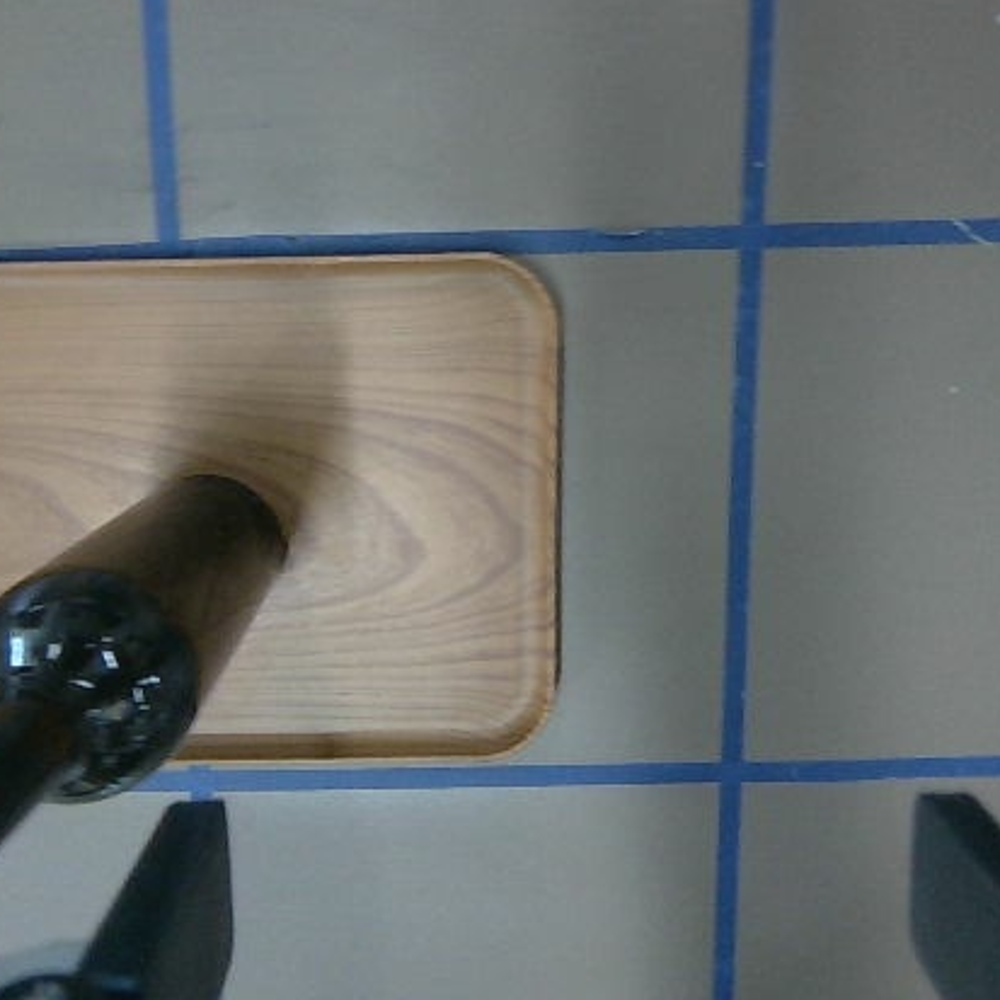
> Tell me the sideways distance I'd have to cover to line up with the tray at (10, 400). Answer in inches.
Around 8.5 in left.
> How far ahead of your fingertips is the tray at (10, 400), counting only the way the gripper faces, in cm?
Still 32.6 cm.
